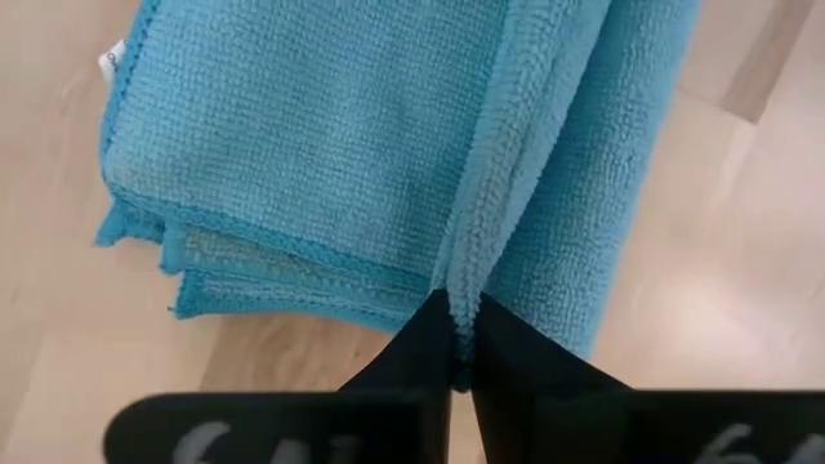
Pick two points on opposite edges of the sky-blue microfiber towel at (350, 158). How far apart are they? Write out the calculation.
Real size: about 14.0 cm
Edges: (101, 141), (642, 178)
Size in the image = sqrt((642 - 101)^2 + (178 - 141)^2) = 542 px
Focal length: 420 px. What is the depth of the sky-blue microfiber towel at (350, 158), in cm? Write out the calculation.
Depth = focal length * real size / size in the image = 420 * 14.0 / 542 = 10.8 cm
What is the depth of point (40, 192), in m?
0.108
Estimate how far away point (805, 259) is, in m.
0.137
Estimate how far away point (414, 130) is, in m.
0.115
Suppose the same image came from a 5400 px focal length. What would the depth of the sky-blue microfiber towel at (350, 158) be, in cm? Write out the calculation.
Depth = focal length * real size / size in the image = 5400 * 14.0 / 542 = 139.5 cm
